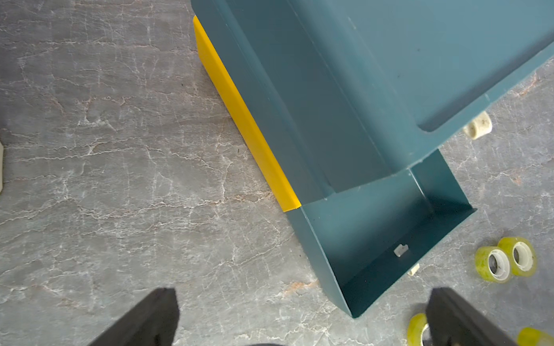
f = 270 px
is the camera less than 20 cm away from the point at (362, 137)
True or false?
True
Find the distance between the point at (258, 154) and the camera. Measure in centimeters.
27.8 cm
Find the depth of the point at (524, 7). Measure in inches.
5.2 in
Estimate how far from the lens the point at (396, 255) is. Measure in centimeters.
29.7 cm
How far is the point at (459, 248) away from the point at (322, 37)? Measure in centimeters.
36.5 cm
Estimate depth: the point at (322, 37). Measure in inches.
4.1 in
